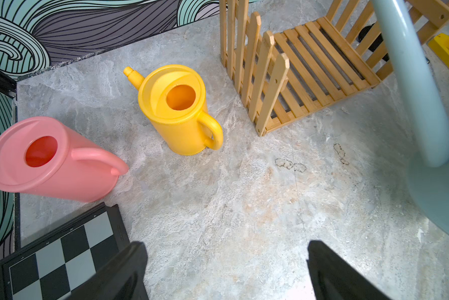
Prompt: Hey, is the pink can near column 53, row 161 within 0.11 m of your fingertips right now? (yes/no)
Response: No

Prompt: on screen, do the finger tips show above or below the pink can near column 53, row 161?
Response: Below

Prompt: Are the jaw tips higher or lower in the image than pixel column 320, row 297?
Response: Higher

